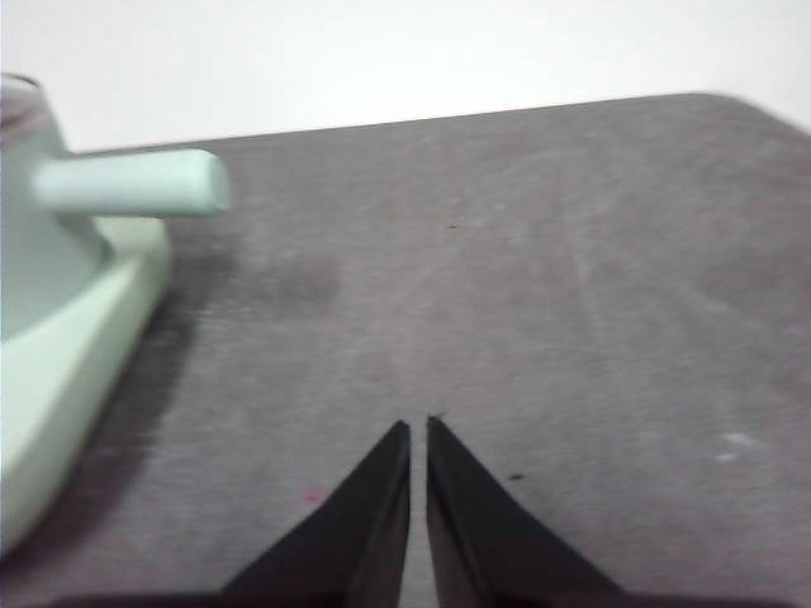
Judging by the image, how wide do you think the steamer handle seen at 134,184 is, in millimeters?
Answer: 28
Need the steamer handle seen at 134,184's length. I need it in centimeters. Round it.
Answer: 9
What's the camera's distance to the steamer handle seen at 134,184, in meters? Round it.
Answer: 0.26
